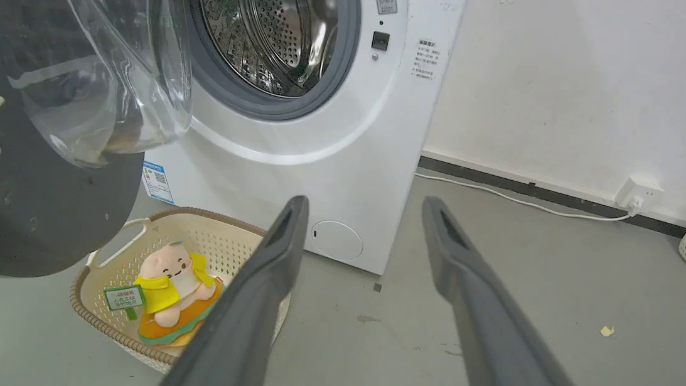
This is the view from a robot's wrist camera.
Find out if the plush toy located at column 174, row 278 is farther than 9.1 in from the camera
yes
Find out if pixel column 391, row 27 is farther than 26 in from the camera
no
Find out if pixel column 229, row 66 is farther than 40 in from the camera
no
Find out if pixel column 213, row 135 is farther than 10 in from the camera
yes
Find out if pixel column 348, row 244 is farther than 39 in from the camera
no
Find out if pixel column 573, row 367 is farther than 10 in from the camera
yes
